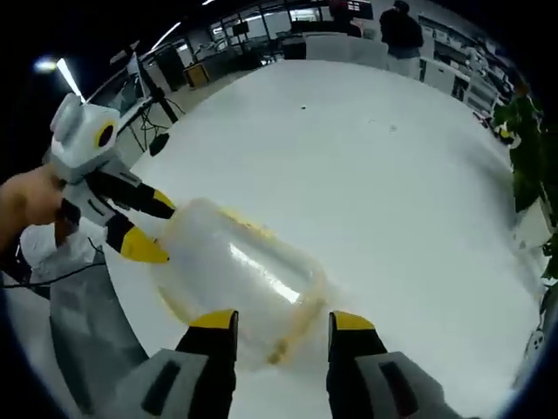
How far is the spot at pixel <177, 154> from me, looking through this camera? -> 40.8 centimetres.
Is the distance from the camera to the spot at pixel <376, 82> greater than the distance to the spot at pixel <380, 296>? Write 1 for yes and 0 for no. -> 1
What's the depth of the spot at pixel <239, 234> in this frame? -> 24.3 centimetres.
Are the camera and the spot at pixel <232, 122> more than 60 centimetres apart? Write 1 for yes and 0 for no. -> 0
